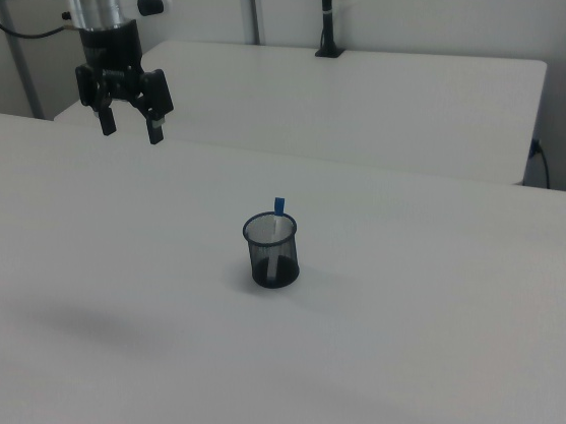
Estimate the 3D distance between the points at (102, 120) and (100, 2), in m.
0.192
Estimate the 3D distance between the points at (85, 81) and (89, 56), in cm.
7.5
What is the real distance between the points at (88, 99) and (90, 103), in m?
0.008
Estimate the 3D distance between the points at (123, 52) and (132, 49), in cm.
1.4
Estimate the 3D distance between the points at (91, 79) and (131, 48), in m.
0.102
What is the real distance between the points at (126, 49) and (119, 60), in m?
0.017
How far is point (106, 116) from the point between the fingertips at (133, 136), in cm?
5.2
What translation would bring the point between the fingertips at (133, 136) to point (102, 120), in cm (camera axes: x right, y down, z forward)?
-4.6, -2.4, 0.4
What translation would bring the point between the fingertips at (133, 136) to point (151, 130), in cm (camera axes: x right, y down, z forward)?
3.3, -0.5, -4.3
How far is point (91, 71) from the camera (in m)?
0.867
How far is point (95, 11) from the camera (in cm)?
76.3
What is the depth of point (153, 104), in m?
0.817
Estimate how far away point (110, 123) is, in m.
0.908
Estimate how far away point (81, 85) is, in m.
0.882
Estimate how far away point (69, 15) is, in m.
0.795
